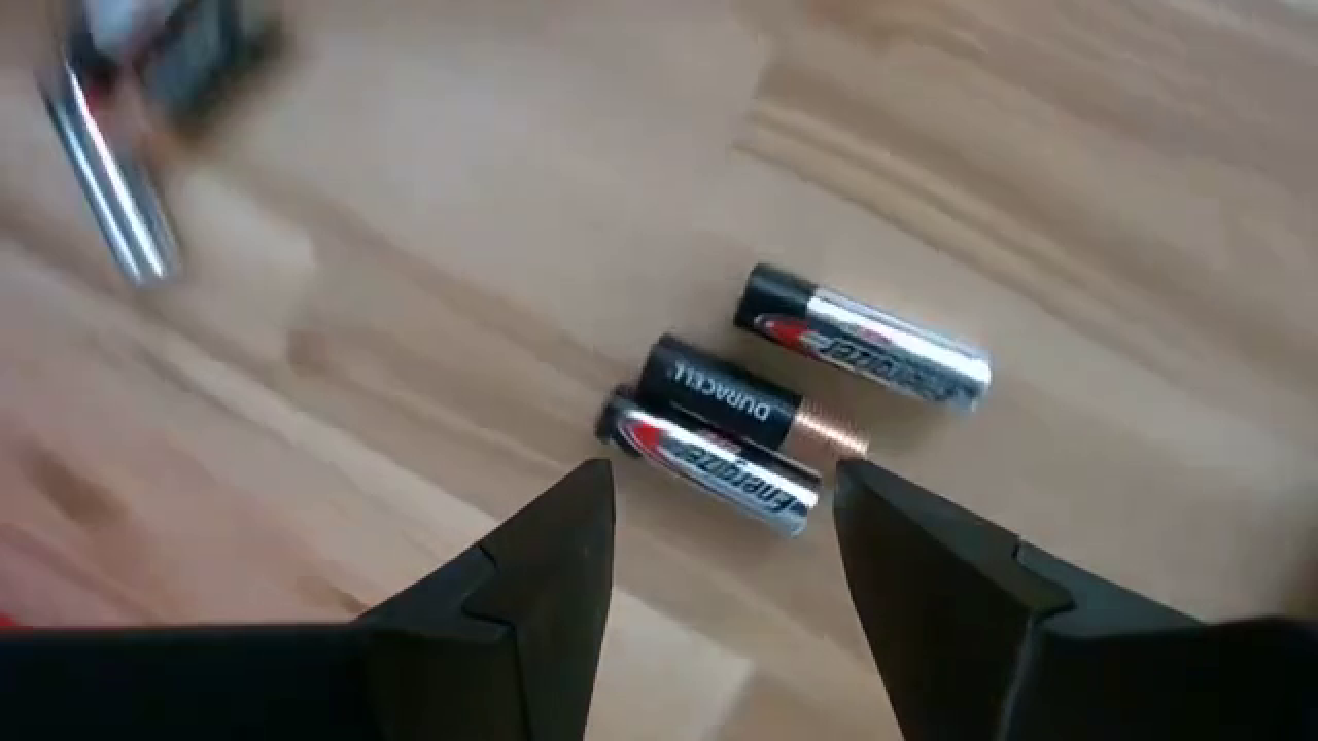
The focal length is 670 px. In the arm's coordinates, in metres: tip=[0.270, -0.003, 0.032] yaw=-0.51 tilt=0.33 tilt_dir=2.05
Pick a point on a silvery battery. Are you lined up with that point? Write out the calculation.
Silvery battery: at (734, 472)
Spot straight below the gripper: (764, 435)
Gap right in the image ≈ -0.006 m
Gap up in the image ≈ -0.008 m
Image right, in the arm's axes = (cos(yaw), sin(yaw)) = (cos(-0.51), sin(-0.51)) = (0.873, -0.488)
Image up, in the arm's axes = (-sin(yaw), cos(yaw)) = (0.488, 0.873)
Move = gap right × image right + gap up × image up = -0.006 × (0.873, -0.488) + (-0.008) × (0.488, 0.873) = (-0.009, -0.004) m
Target = tip + move = (0.270, -0.003) + (-0.009, -0.004) = (0.261, -0.007) m
Length of the move = √((-0.009)² + (-0.004)²) = 0.010 m
Lined up (within 0.02 m)? 0.010 < 0.02, so yes
